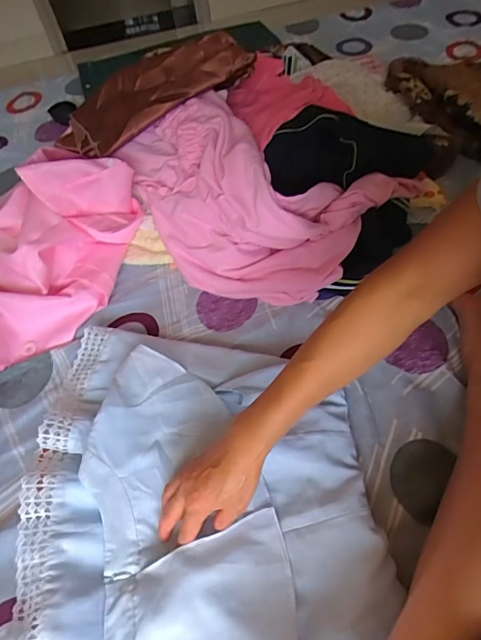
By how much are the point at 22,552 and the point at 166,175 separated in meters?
0.516

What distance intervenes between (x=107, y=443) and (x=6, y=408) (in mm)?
179

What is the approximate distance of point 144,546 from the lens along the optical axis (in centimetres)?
44.5

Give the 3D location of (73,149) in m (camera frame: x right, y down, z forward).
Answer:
(-0.285, -0.291, 0.733)

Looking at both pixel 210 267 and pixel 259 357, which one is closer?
pixel 259 357

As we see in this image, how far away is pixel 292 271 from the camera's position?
612mm

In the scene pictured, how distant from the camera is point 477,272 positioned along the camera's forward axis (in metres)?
0.300

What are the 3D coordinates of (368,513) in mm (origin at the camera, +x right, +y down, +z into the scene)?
(123, 186, 414)

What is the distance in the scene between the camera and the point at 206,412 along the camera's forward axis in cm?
51.1

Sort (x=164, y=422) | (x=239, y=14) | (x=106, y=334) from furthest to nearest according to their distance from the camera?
(x=239, y=14) > (x=106, y=334) > (x=164, y=422)

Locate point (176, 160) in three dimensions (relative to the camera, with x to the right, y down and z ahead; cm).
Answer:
(-9.8, -24.5, 65.8)

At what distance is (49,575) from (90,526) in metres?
0.053

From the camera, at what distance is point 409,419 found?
1.650 ft

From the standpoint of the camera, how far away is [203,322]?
0.617m

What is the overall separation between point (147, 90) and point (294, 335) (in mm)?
457

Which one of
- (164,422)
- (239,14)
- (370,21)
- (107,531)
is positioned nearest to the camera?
(107,531)

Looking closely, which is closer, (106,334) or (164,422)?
(164,422)

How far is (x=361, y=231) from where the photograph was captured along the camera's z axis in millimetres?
616

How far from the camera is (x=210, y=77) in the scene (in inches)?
26.10

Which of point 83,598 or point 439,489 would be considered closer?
point 83,598

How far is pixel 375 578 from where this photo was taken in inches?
15.26

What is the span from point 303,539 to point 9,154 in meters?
0.933

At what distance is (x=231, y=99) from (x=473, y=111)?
40.8cm
